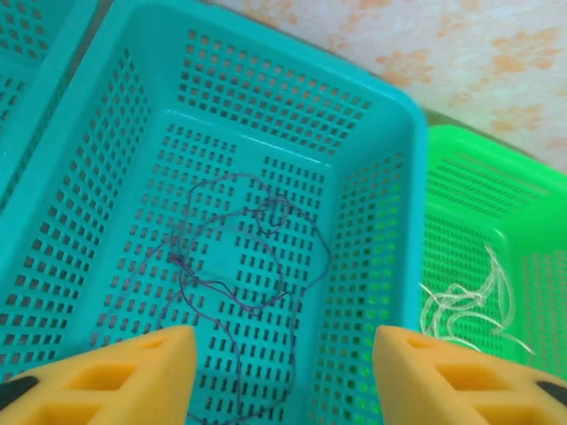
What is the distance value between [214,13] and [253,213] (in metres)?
0.173

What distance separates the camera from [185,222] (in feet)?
1.030

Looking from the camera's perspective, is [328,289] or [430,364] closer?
[430,364]

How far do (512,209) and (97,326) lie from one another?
0.454 m

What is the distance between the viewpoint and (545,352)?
0.371 meters

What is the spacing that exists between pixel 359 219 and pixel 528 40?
0.658 feet

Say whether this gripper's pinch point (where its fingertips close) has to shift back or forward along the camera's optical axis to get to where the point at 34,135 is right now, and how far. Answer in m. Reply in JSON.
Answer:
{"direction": "forward", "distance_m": 0.107}

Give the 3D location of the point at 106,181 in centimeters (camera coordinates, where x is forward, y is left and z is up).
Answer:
(26.5, 13.2, 2.5)

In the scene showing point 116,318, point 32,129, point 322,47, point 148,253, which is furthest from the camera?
point 322,47

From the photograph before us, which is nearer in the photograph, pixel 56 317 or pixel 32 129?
pixel 32 129

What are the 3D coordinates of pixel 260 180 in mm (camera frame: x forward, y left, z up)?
(349, 19, 33)

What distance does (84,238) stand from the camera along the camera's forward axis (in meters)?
0.252

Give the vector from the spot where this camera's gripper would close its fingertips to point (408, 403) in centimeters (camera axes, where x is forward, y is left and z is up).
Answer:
(-2.5, -2.5, -0.3)

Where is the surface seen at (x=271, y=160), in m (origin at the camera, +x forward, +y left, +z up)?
(0.360, 0.008, 0.054)

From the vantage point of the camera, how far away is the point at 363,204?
32.5cm

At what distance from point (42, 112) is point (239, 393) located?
0.819 feet

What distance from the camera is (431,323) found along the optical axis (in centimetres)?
36.5

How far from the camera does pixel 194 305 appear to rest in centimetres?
29.6

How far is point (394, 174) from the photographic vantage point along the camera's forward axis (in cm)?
30.1

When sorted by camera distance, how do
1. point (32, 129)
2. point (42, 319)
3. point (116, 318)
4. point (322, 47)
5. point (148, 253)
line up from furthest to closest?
point (322, 47) > point (148, 253) > point (116, 318) > point (42, 319) > point (32, 129)

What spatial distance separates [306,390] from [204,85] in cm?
28.5

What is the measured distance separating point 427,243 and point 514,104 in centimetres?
16.6

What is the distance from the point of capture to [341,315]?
0.298 metres

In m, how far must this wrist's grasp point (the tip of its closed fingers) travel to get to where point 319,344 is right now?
0.234

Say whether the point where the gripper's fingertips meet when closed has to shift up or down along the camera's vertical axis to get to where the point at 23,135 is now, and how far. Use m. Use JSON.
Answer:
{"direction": "up", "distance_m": 0.079}

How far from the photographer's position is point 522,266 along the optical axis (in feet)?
1.378

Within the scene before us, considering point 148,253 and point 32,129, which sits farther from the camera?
point 148,253
